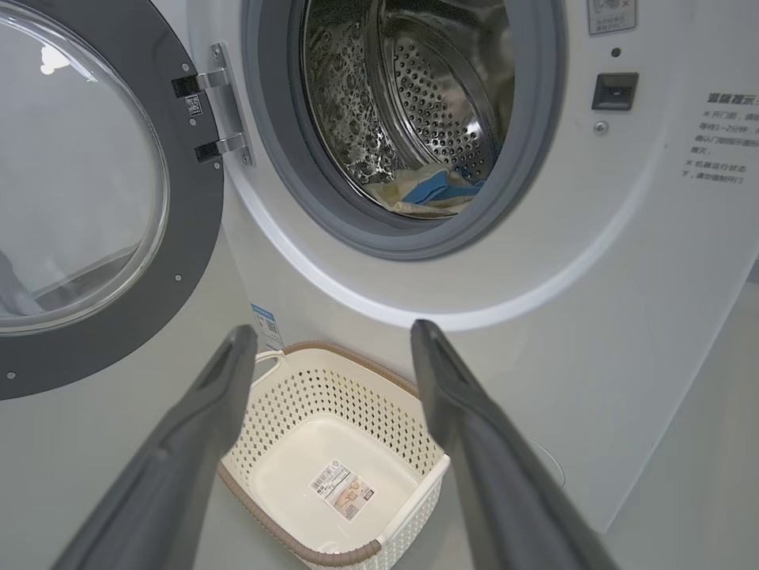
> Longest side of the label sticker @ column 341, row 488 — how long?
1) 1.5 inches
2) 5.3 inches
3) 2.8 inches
3)
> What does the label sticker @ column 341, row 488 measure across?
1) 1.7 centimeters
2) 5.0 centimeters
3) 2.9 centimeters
2)
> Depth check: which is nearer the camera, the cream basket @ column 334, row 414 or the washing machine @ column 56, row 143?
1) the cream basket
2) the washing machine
2)
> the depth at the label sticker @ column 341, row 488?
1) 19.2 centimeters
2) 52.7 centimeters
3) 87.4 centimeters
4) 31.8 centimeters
2)
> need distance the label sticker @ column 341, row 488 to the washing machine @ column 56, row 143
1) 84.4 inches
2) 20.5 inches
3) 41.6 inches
2)
